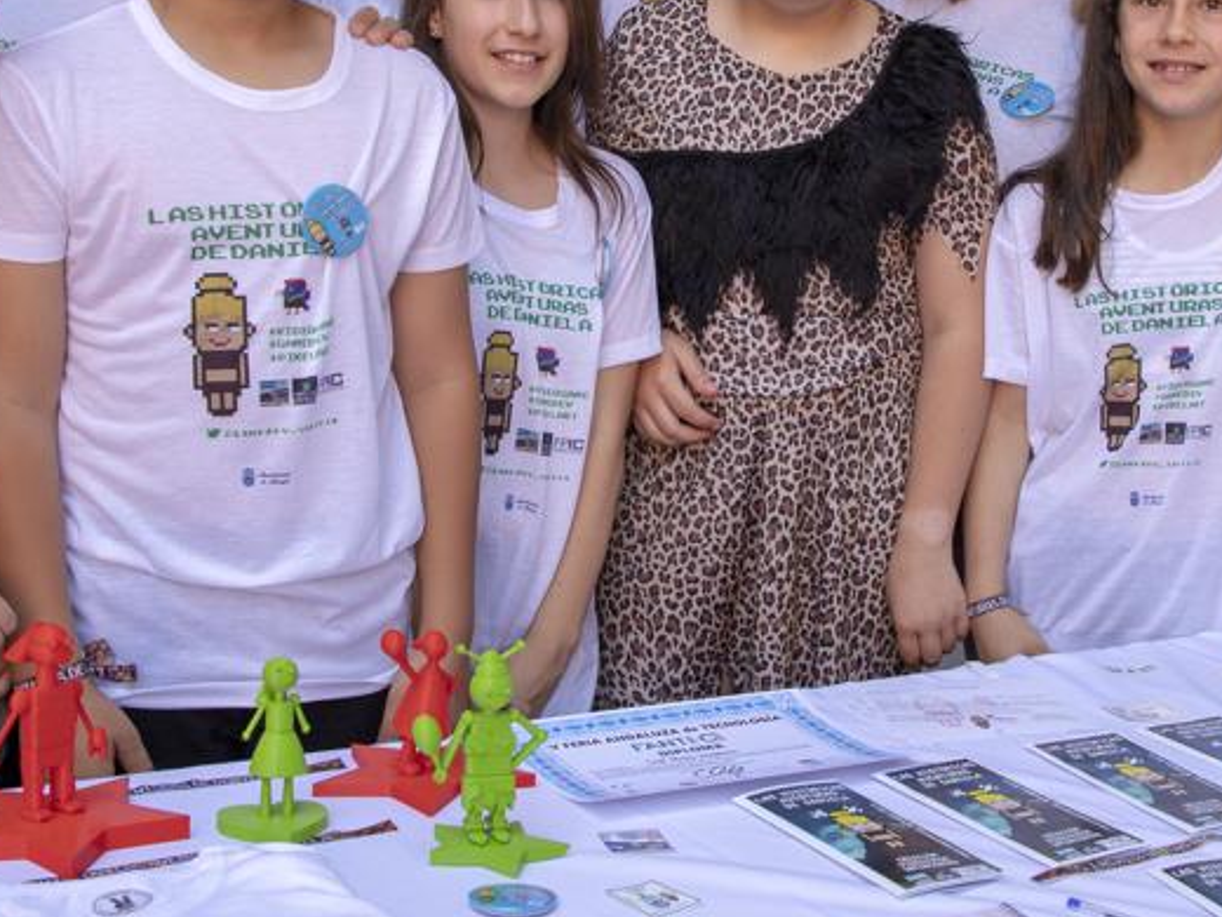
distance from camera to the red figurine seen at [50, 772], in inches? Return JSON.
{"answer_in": 58.2}

